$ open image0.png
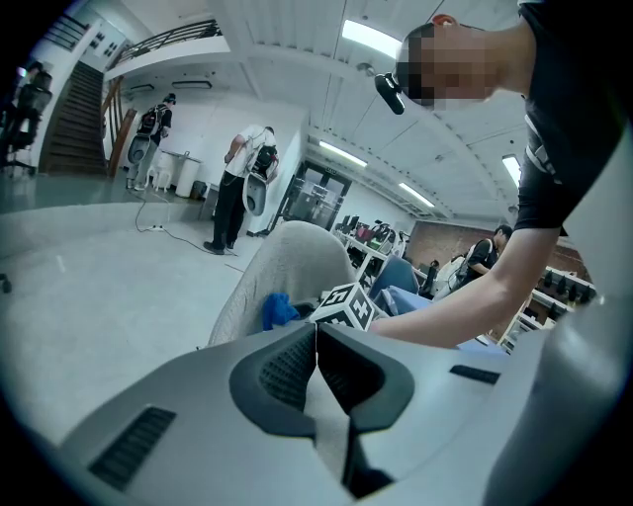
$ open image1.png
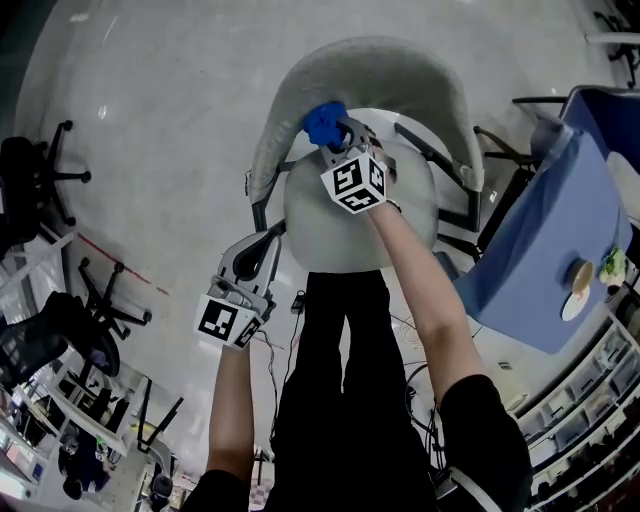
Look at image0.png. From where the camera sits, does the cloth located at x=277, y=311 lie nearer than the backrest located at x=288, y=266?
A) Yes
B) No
A
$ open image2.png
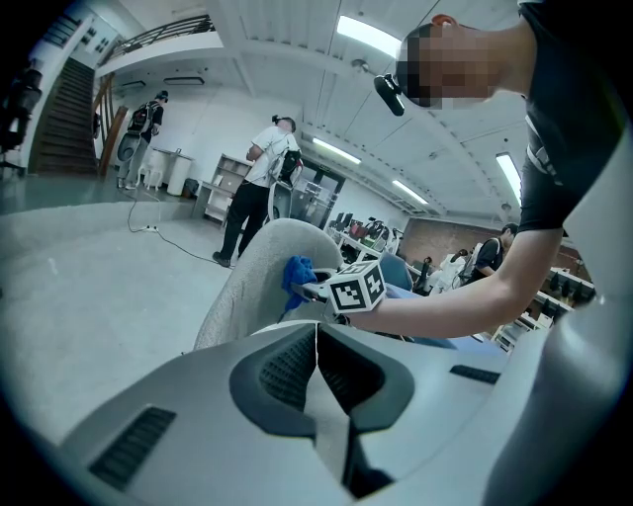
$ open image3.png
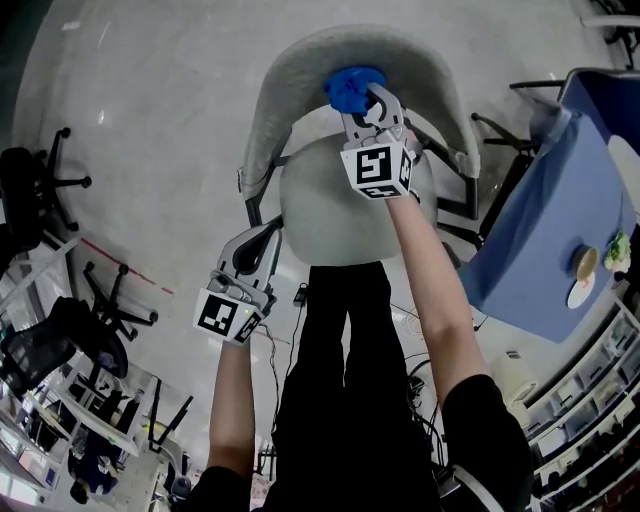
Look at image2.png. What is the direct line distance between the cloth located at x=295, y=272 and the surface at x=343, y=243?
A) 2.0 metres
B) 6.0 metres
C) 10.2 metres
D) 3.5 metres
D
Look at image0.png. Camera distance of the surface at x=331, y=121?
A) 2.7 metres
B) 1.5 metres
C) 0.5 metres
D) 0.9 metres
A
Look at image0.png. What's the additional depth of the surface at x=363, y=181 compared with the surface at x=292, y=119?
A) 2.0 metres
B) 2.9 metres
A
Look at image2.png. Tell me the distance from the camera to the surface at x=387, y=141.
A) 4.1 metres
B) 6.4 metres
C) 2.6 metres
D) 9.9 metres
C
